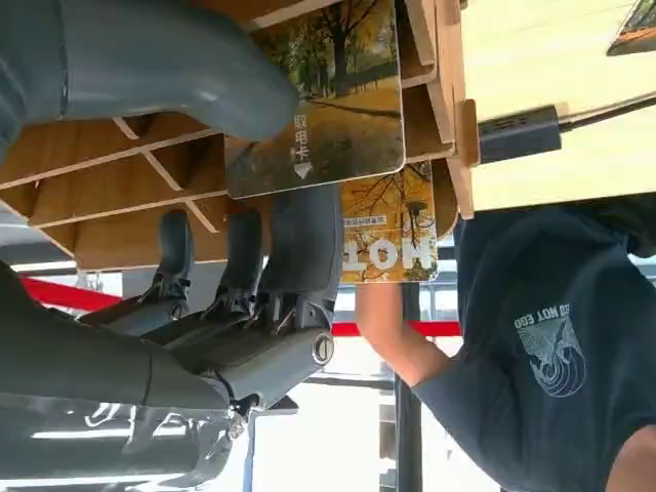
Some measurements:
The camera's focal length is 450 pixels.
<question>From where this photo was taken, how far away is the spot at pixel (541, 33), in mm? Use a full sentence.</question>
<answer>In camera coordinates, the spot at pixel (541, 33) has a depth of 253 mm.</answer>
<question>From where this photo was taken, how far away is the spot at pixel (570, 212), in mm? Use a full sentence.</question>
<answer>In camera coordinates, the spot at pixel (570, 212) has a depth of 723 mm.</answer>
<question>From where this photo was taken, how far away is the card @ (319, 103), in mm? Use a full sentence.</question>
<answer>In camera coordinates, the card @ (319, 103) has a depth of 118 mm.</answer>
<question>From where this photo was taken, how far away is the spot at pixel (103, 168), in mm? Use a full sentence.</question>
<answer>In camera coordinates, the spot at pixel (103, 168) has a depth of 185 mm.</answer>
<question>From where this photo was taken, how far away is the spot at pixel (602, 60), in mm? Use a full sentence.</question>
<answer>In camera coordinates, the spot at pixel (602, 60) has a depth of 281 mm.</answer>
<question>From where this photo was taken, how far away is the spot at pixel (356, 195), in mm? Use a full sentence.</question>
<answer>In camera coordinates, the spot at pixel (356, 195) has a depth of 159 mm.</answer>
